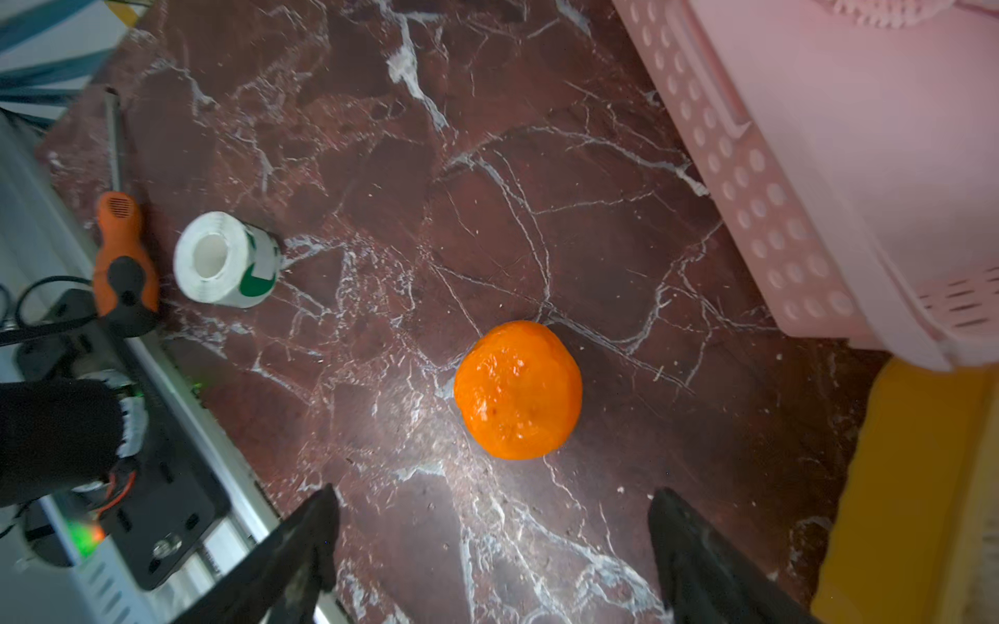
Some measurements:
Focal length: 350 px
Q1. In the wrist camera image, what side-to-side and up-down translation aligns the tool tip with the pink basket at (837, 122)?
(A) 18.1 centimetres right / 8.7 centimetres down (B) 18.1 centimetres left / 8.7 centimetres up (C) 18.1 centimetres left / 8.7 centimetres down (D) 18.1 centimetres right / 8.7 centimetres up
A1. D

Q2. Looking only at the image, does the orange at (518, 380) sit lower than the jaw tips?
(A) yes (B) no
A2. B

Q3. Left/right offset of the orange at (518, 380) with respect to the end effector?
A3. 1.2 centimetres right.

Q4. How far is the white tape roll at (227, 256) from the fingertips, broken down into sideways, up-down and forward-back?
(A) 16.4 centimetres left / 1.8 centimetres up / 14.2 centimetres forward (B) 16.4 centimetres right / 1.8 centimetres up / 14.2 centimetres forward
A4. A

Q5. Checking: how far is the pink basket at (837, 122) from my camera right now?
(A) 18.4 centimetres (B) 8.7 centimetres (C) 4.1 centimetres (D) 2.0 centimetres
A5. A

